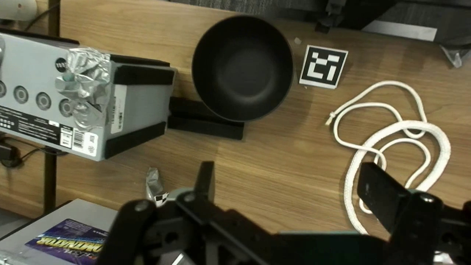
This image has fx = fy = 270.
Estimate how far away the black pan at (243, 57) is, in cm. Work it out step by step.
Physical size ≈ 17.1 cm
Edge pixels: (242, 16), (242, 121)
Size in pixels = 121 - 16 = 105 px
Depth = focal length · physical size / size in pixels = 270 · 17.1 / 105 = 44.0 cm
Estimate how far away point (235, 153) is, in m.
0.553
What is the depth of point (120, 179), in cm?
63.2
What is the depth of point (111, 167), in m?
0.631
